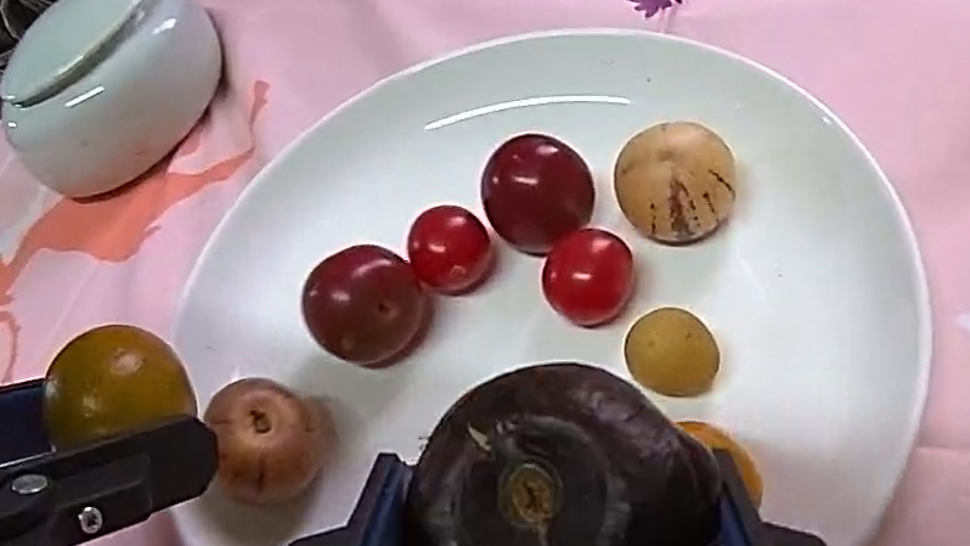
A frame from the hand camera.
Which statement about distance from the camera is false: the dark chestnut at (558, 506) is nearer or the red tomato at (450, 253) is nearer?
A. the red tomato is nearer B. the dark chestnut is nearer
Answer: A.
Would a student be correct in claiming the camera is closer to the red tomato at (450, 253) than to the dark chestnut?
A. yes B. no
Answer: B.
